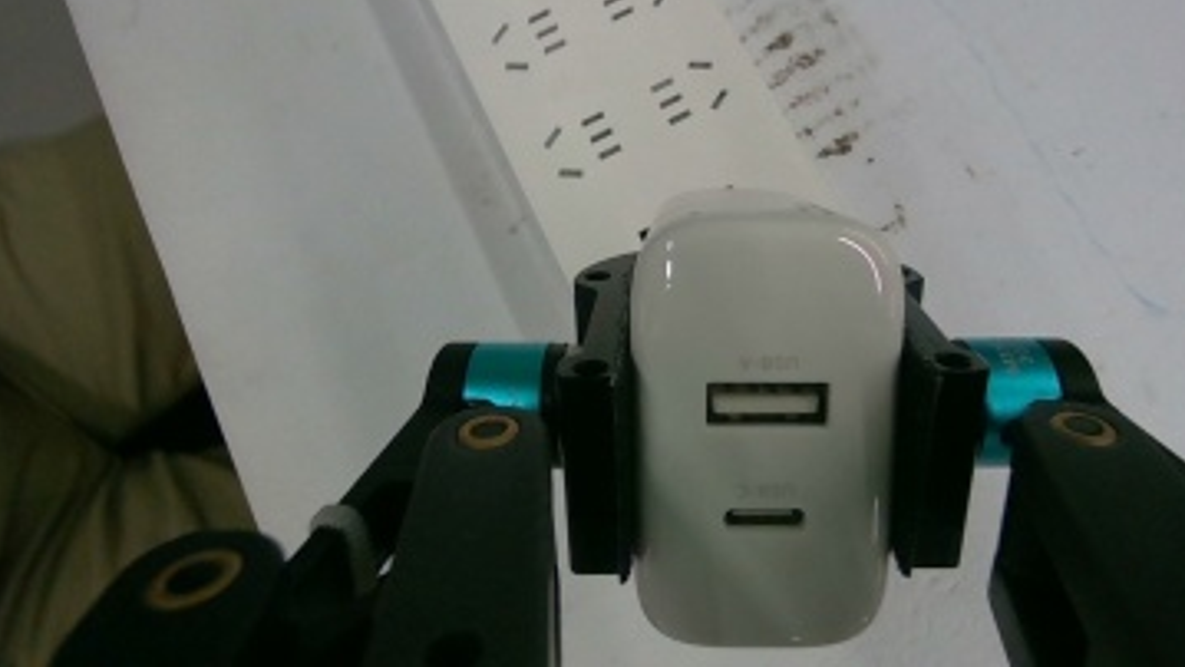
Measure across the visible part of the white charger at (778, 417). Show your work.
Actual span ≈ 2.9 cm
Opposite edges: (638, 417), (889, 417)
Span in the image = 889 - 638 = 251 px
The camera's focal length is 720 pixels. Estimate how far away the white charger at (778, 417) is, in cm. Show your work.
Depth = focal length · actual span / span in the image = 720 · 2.9 / 251 = 8.3 cm
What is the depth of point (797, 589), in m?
0.09
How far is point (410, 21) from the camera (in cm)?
27.2
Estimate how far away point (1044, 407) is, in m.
0.07
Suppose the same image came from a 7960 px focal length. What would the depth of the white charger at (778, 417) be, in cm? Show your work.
Depth = focal length · actual span / span in the image = 7960 · 2.9 / 251 = 92.0 cm
